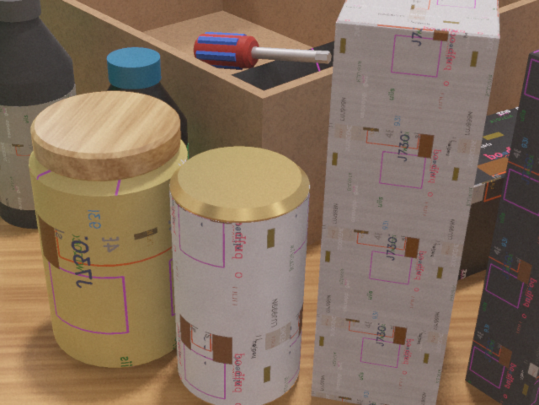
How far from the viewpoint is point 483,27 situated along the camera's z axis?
0.330 metres

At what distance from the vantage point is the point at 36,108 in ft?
1.720

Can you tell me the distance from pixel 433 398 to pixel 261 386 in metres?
0.087

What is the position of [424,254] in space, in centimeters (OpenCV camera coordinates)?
(7.0, 2.3, 38.0)

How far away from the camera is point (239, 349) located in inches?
15.95

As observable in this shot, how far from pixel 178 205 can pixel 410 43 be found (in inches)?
4.94

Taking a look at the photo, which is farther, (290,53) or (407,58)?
(290,53)

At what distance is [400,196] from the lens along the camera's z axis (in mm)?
367

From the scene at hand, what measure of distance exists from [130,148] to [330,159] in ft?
0.311

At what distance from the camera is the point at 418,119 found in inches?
13.64

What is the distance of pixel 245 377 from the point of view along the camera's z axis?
415 millimetres

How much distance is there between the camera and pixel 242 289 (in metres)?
0.386

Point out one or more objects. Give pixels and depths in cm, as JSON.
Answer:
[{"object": "screwdriver", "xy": [247, 51], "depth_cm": 66.4}, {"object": "can", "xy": [239, 273], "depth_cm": 38.1}]

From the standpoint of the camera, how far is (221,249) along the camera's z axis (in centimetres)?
37.5

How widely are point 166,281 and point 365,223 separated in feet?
0.379

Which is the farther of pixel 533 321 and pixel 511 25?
pixel 511 25

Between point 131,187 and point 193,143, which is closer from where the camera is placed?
point 131,187

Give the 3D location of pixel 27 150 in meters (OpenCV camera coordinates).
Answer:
(-0.155, -0.033, 0.537)
